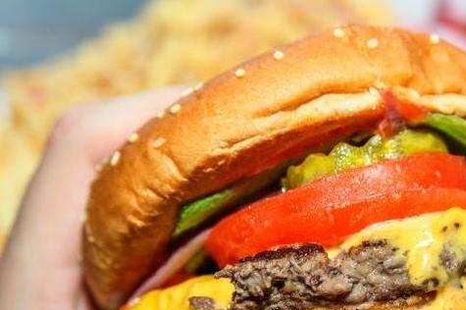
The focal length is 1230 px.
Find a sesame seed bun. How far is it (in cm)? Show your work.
Pixel: (264, 135)
Edge pixels: (87, 222), (448, 45)
Size in the image = √((448 - 87)² + (222 - 45)²) = 402 px
Physical size ≈ 8.8 cm
Depth = focal length · physical size / size in the image = 1230 · 8.8 / 402 = 26.9 cm
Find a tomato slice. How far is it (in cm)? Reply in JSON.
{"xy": [349, 206], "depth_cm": 26.1}
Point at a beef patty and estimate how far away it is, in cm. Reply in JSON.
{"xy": [361, 279], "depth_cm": 25.4}
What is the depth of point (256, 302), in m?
0.257
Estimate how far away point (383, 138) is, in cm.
27.3
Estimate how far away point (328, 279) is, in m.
0.253
